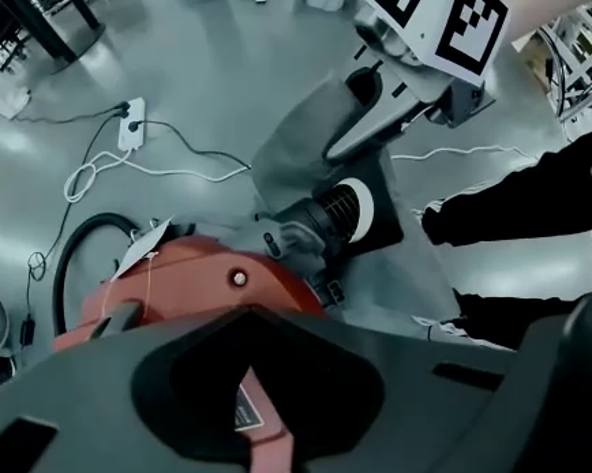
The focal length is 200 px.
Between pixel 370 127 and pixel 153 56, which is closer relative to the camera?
pixel 370 127

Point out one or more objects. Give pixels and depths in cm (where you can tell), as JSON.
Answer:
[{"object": "black hose", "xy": [62, 269], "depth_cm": 40.6}, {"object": "white power strip", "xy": [130, 123], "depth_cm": 47.7}, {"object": "vacuum cleaner", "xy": [182, 282]}]

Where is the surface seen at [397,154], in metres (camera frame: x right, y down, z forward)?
(0.332, -0.248, 0.616)

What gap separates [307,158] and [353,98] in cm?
7.3

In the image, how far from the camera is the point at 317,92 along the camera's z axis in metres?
0.153

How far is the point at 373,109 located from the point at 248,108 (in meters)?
0.570

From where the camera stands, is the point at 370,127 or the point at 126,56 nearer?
the point at 370,127

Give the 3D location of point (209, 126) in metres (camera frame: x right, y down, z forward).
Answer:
(-0.264, -0.348, 0.550)

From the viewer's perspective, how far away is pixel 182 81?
562 mm

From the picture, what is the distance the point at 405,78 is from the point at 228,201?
49.2 centimetres

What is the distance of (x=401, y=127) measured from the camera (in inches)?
5.97

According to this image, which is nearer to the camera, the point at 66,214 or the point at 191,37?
the point at 66,214

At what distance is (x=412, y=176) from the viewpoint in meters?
0.616

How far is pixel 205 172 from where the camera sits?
1.746 ft

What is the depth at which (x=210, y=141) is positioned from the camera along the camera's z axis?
54.5 centimetres

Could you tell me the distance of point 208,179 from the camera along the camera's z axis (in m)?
0.531

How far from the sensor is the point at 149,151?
1.691 feet

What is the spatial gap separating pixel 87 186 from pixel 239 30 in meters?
0.926
